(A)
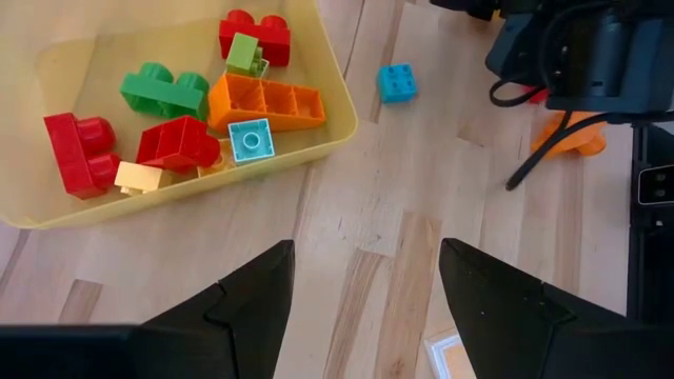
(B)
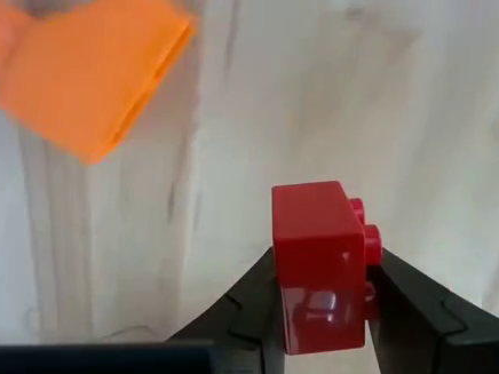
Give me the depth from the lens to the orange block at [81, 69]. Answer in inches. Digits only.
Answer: 4.8
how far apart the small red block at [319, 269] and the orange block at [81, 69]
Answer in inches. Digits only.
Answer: 4.1
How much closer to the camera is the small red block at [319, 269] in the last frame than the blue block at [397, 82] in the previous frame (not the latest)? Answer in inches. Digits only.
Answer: 10.5
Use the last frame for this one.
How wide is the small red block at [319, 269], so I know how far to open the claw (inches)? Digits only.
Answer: 0.8
